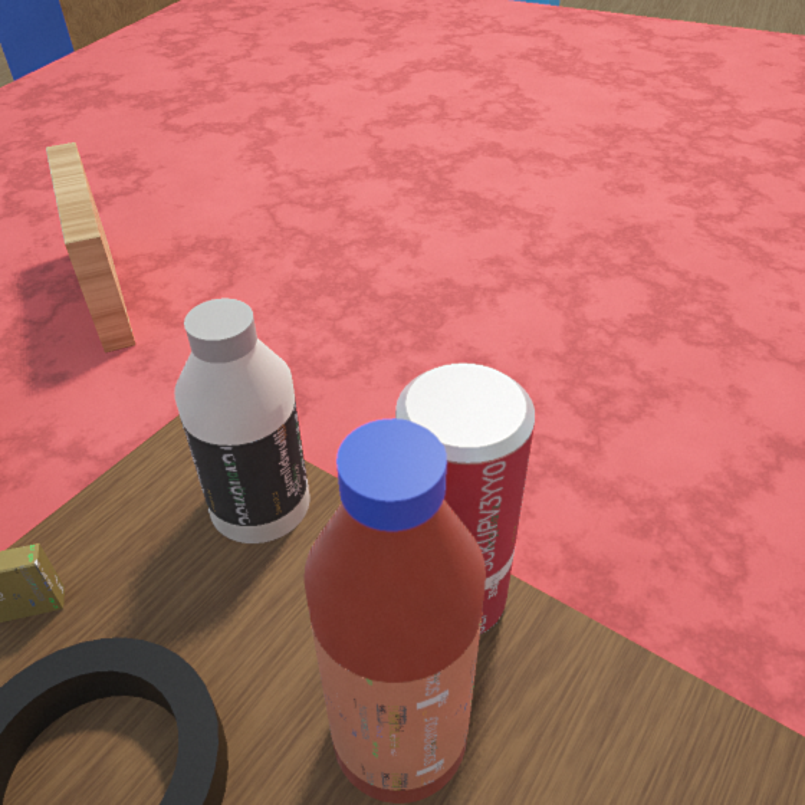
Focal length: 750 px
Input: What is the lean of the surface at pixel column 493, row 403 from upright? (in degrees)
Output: 90°
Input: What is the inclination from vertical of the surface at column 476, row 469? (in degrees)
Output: 1°
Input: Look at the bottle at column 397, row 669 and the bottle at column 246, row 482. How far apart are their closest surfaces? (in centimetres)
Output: 9.3cm
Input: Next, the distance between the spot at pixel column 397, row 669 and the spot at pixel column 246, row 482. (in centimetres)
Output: 16.3cm
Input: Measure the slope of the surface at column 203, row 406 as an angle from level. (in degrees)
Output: 60°
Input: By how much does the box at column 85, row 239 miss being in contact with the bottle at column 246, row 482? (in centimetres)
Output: 14.8cm
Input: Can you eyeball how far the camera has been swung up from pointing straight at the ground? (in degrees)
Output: 46°
